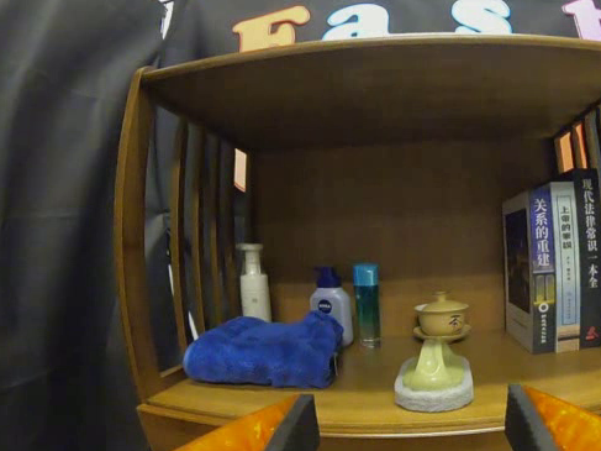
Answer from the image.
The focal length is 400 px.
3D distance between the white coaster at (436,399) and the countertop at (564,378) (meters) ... 0.160
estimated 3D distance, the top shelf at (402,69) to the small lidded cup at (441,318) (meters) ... 0.397
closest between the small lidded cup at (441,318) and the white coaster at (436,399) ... white coaster
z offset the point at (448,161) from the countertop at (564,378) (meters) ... 0.336
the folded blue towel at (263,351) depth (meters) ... 0.421
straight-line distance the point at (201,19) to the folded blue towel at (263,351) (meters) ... 1.436
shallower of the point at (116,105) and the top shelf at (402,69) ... top shelf at (402,69)
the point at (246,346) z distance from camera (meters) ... 0.433
